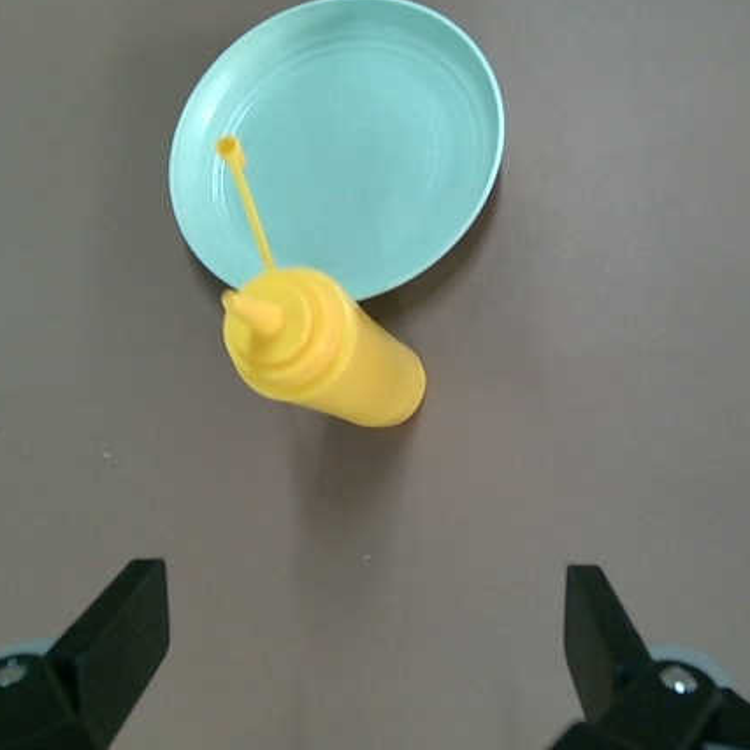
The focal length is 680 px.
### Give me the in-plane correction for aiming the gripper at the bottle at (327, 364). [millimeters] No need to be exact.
left 19 mm and up 40 mm

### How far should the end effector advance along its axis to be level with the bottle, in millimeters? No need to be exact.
75 mm

